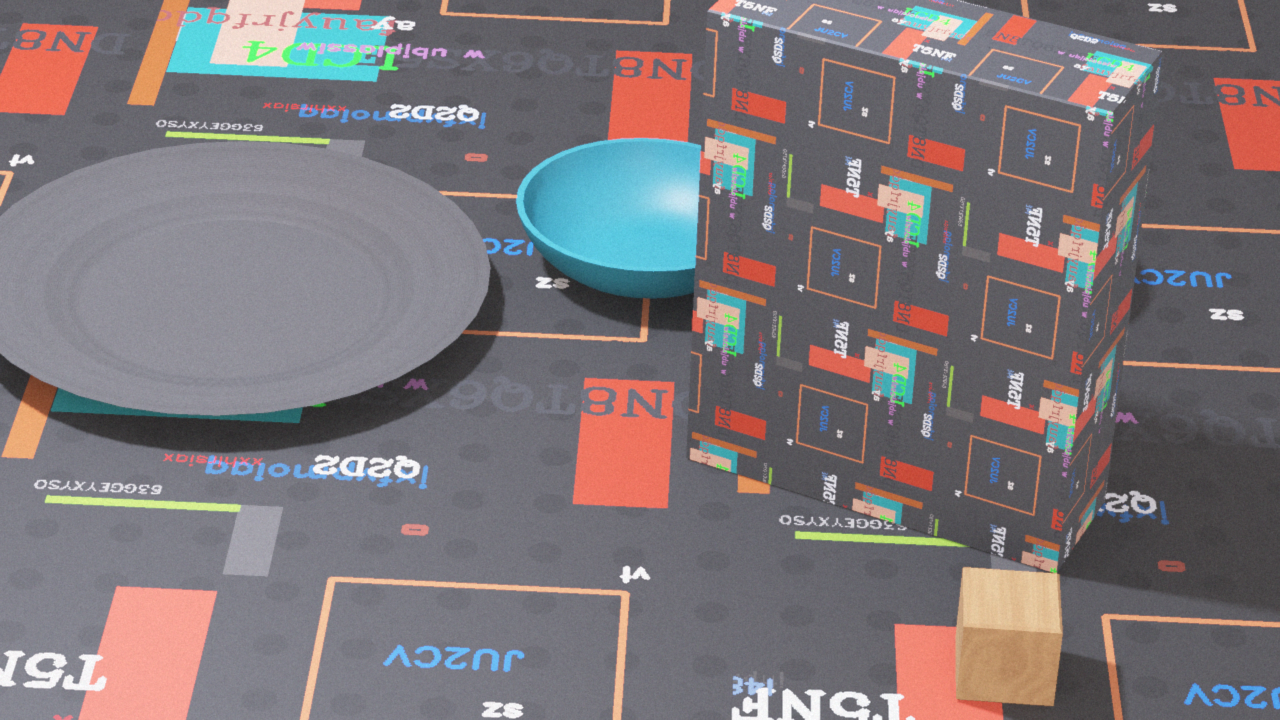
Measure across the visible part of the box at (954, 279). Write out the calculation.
Real span ≈ 17.0 cm
Edges: (696, 245), (1130, 303)
Apparent span = √((1130 - 696)² + (303 - 245)²) = 438 px
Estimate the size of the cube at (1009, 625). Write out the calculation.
Real span ≈ 4.9 cm
Edges: (1004, 702), (1013, 571)
Apparent span = √((1013 - 1004)² + (702 - 571)²) = 131 px
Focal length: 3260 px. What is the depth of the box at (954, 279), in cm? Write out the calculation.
Distance from the camera = focal length × real span / apparent span = 3260 × 17.0 / 438 = 126.5 cm
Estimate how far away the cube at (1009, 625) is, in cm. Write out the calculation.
Distance from the camera = focal length × real span / apparent span = 3260 × 4.9 / 131 = 121.9 cm
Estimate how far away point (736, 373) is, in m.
1.302
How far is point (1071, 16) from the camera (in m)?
1.682
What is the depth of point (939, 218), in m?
1.221
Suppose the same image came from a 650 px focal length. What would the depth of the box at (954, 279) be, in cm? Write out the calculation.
Distance from the camera = focal length × real span / apparent span = 650 × 17.0 / 438 = 25.2 cm
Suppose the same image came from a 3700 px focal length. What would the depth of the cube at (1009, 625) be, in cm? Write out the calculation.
Distance from the camera = focal length × real span / apparent span = 3700 × 4.9 / 131 = 138.4 cm
